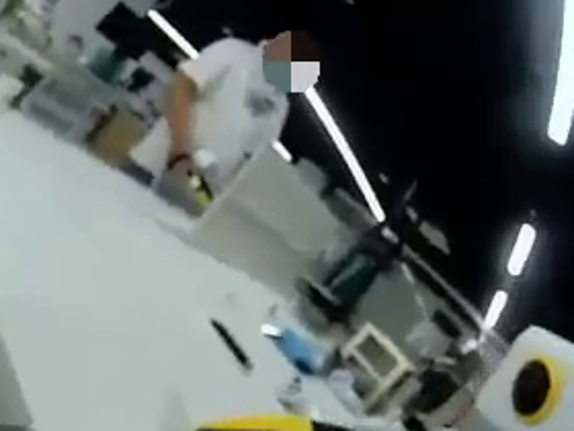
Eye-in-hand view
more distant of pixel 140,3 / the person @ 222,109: pixel 140,3
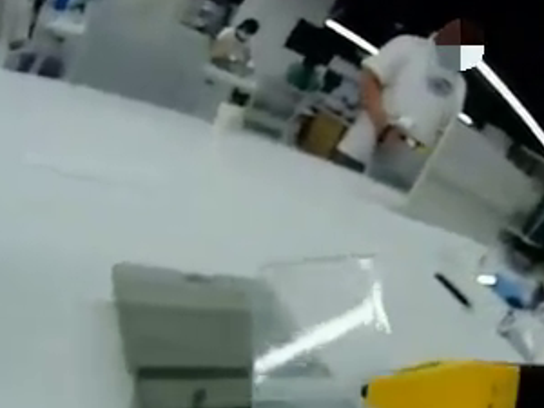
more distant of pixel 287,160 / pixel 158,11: pixel 158,11
